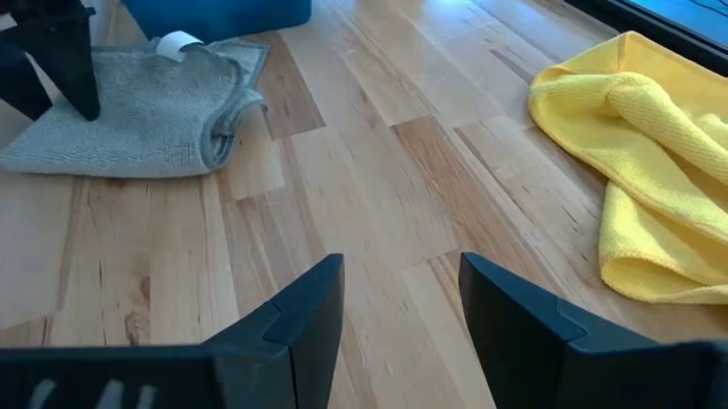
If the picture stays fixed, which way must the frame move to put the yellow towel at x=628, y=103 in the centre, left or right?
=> Right
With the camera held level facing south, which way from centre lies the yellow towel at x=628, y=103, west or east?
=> West
